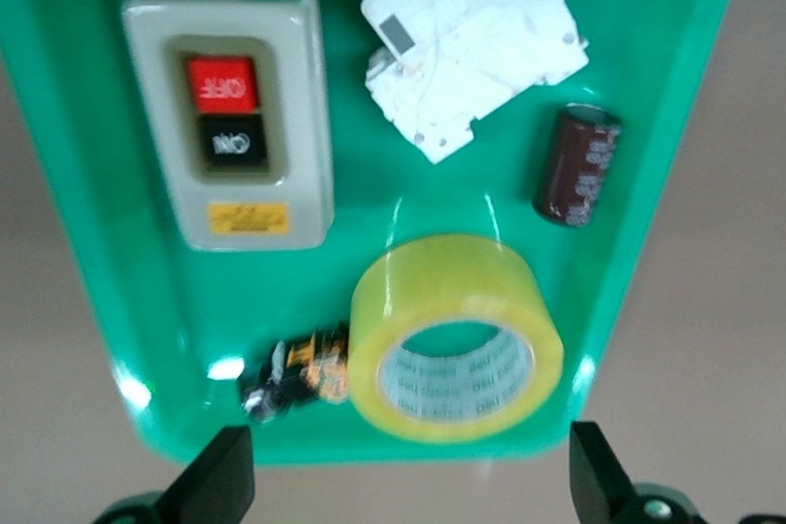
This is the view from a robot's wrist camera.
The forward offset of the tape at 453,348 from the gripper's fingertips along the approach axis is 16.8 centimeters.
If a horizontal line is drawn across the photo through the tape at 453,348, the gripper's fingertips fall below it.
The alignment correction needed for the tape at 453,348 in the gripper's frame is 1.4 centimeters right and 2.6 centimeters down.
